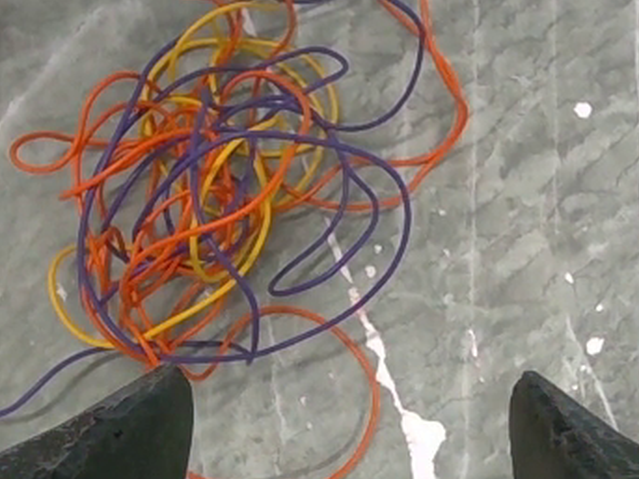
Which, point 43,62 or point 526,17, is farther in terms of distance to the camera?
point 526,17

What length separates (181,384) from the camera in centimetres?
14.3

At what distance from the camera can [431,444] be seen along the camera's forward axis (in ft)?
0.955

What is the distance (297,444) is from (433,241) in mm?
89

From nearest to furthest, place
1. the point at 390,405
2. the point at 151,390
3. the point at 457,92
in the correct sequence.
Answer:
1. the point at 151,390
2. the point at 390,405
3. the point at 457,92

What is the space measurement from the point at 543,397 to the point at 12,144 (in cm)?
20.4

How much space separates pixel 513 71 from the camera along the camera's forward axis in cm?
31.6

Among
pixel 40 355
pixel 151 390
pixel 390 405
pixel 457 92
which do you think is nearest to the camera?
pixel 151 390

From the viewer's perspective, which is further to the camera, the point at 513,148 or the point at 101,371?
the point at 513,148

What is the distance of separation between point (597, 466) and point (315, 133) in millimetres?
215

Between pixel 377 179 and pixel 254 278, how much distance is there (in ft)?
0.192

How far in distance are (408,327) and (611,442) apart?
0.636 ft

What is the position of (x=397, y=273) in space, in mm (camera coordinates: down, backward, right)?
(13, -296, 29)

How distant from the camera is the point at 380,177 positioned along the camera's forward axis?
0.980 feet

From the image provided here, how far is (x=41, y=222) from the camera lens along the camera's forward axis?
0.889ft

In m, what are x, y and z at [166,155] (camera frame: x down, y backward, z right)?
(-0.028, -0.280, -0.051)

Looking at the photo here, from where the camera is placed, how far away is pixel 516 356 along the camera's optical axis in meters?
0.303

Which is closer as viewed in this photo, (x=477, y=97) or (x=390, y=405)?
(x=390, y=405)

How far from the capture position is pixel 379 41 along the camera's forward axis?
305 millimetres

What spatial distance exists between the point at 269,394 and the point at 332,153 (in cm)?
8.9

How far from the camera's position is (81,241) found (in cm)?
24.7

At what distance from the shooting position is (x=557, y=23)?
1.060 ft

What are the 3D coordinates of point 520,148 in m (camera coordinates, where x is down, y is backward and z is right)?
(-0.036, -0.313, 0.079)
